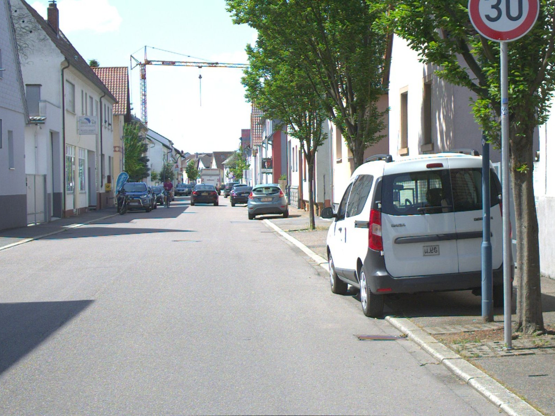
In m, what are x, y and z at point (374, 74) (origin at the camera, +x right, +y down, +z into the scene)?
(1.83, -2.51, 22.43)

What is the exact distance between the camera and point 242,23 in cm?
2293

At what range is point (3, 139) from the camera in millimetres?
33409

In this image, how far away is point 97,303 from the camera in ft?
48.9

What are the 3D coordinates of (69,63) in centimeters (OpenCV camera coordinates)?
(-909, -630, 5203)

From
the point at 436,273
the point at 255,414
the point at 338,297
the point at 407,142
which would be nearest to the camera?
the point at 255,414

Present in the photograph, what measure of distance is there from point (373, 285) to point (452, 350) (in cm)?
311

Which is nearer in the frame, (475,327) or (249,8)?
(475,327)

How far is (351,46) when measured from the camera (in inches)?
873

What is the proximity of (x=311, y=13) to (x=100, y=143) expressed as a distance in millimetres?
42296

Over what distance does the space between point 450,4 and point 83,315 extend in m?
5.60

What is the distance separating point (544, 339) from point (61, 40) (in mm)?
43861

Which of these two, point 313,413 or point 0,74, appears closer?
point 313,413

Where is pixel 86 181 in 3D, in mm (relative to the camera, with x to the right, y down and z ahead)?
(-9291, -1295, 57685)

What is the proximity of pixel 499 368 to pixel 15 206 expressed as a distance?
102 ft

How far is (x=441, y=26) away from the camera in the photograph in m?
11.4

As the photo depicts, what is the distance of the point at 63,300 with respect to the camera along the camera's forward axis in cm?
1532

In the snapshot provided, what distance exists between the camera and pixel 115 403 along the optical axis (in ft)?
27.1

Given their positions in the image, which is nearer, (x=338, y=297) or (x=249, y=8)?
(x=338, y=297)

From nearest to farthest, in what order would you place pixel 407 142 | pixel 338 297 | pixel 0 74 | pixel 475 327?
1. pixel 475 327
2. pixel 338 297
3. pixel 407 142
4. pixel 0 74

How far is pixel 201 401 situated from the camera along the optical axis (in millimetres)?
8323

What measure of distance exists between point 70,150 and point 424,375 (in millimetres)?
43439

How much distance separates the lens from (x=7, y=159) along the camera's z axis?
123ft
